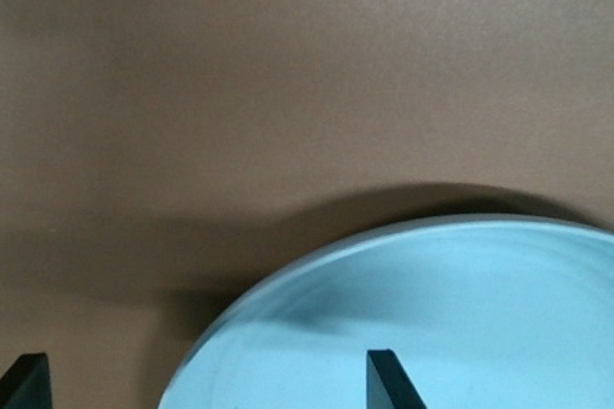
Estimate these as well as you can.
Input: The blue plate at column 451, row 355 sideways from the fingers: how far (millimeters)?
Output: 80 right
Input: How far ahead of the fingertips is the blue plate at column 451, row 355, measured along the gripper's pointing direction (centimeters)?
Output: 1.4
